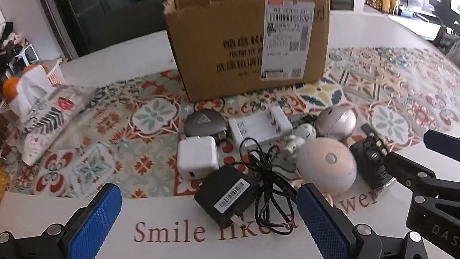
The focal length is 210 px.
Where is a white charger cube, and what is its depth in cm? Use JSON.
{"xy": [197, 156], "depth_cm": 23.8}
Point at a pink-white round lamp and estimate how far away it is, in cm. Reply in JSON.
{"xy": [329, 163], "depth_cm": 18.7}
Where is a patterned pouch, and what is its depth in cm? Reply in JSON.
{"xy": [48, 118], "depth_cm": 33.8}
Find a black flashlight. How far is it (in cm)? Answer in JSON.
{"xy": [372, 163], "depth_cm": 18.5}
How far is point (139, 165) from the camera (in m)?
0.281
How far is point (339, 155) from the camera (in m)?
0.190
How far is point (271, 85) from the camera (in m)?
0.334
